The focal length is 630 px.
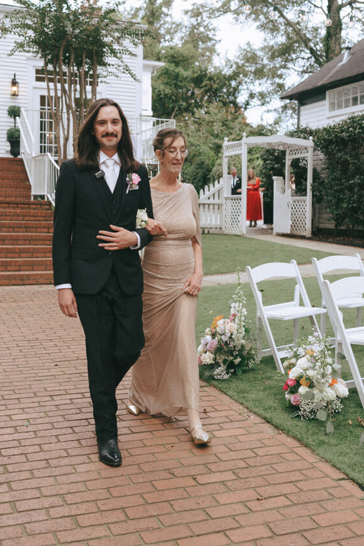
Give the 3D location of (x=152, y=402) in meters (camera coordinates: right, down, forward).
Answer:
(-0.21, 0.94, 4.58)

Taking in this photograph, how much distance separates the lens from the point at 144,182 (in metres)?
4.00

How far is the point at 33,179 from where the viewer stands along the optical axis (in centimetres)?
1563

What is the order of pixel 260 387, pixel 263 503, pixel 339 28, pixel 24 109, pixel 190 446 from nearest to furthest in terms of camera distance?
pixel 263 503
pixel 190 446
pixel 260 387
pixel 24 109
pixel 339 28

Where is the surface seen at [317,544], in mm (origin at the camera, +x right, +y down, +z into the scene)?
(622, 1246, 2929)

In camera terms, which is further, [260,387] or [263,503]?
[260,387]

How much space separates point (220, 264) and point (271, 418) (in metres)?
8.54

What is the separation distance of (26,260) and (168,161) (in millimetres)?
8048

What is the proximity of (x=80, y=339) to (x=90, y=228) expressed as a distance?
12.2 feet

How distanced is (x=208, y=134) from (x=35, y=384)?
2590 centimetres

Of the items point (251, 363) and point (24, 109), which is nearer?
point (251, 363)

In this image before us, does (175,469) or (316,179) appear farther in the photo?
(316,179)

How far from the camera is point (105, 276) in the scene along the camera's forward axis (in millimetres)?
3727

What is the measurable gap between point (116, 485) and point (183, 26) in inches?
1470

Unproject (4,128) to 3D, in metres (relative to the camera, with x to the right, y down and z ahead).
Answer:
(-5.45, -4.43, 19.09)

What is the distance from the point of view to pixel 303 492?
3.45m

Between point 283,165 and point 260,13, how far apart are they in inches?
584

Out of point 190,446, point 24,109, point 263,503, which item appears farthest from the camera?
point 24,109

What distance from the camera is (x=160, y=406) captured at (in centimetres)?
451

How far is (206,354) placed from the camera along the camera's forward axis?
567cm

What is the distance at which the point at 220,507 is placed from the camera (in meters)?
3.27

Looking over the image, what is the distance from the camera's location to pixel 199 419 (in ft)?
13.8

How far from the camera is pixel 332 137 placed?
17.5 m
